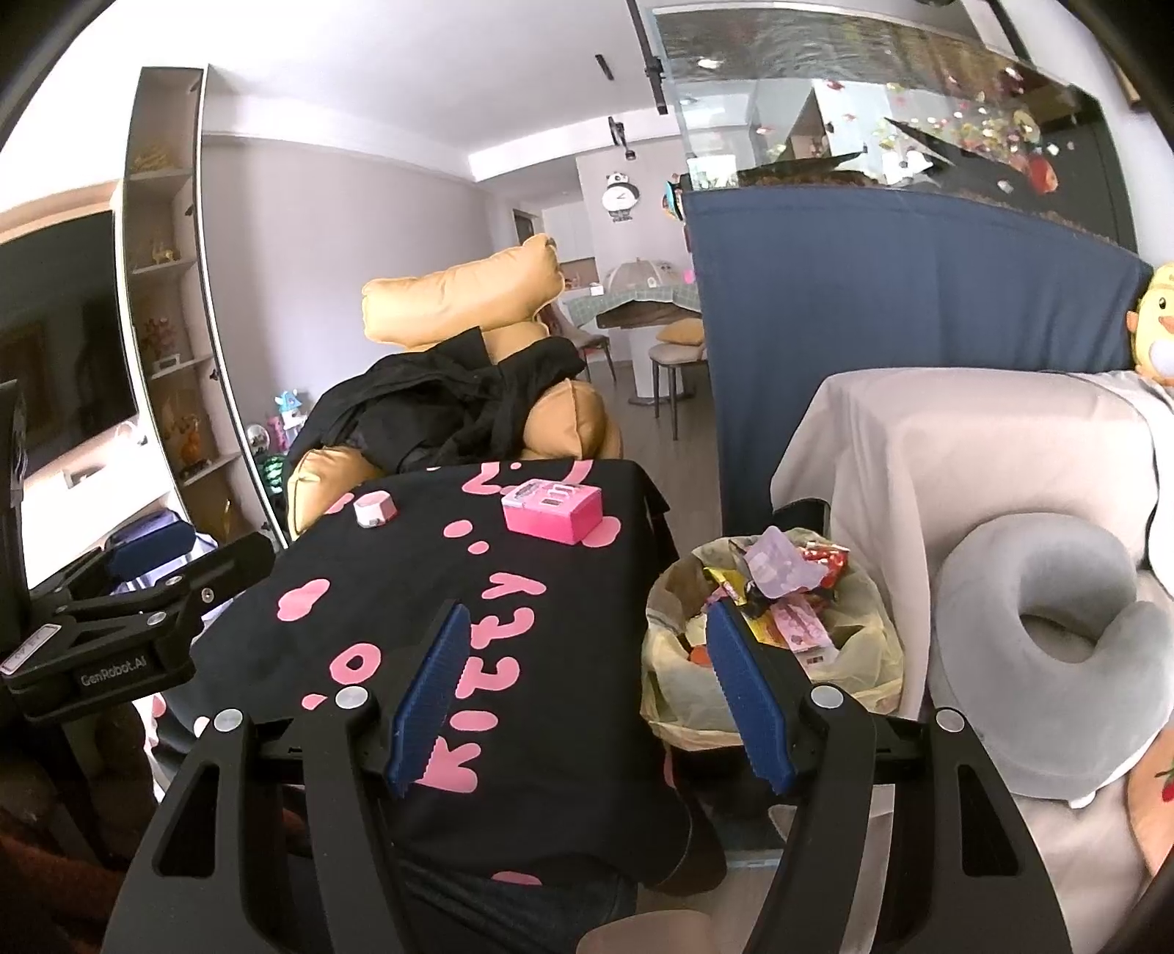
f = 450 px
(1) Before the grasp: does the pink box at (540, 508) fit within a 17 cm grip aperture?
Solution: Yep
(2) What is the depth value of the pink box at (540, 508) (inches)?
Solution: ~21.3 in
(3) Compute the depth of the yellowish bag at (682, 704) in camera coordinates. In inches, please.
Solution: ~12.5 in
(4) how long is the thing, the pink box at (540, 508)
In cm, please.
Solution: ~12.7 cm
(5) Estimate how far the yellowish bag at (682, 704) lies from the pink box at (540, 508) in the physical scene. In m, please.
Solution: ~0.295 m
